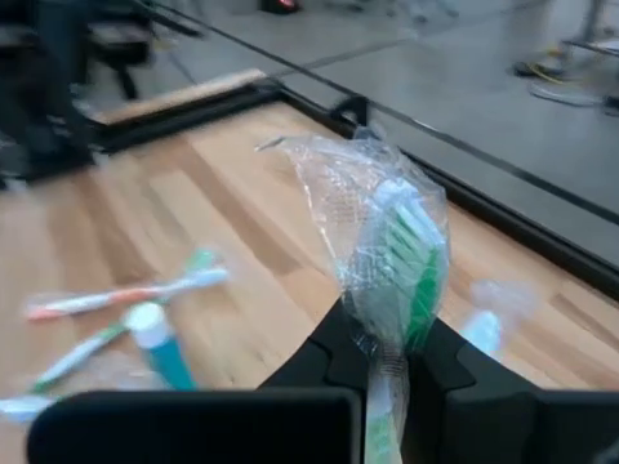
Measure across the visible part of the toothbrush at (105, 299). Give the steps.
Actual size ≈ 18.5 cm
Edges: (27, 316), (227, 275)
Size in the image = √((227 − 27)² + (316 − 275)²) = 204 px
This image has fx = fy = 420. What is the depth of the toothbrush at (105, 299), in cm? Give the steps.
Depth = focal length × actual size ÷ size in the image = 420 × 18.5 ÷ 204 = 38.1 cm
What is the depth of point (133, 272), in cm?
42.4
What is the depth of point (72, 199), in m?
0.531
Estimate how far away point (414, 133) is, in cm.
246.2
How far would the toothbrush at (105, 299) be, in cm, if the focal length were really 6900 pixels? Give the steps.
Depth = focal length × actual size ÷ size in the image = 6900 × 18.5 ÷ 204 = 625.7 cm
